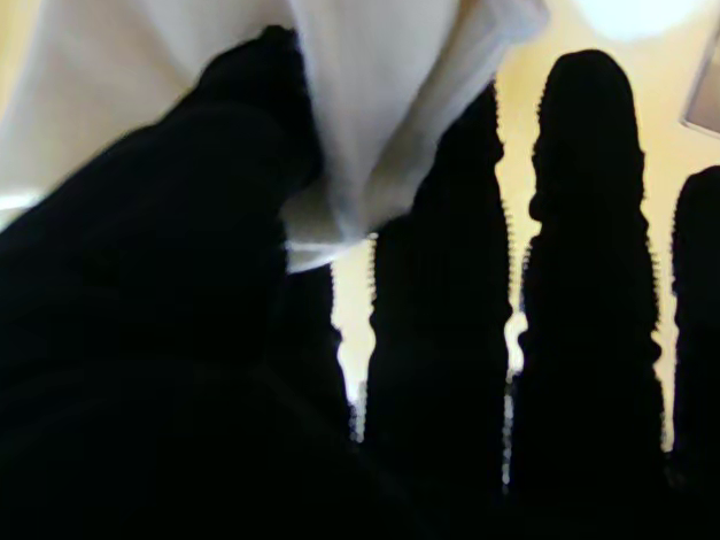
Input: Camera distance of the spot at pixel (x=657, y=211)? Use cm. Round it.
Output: 53cm.
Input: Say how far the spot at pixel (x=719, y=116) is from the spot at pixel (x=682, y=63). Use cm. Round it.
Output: 5cm.
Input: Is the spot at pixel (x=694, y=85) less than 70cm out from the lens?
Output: Yes.
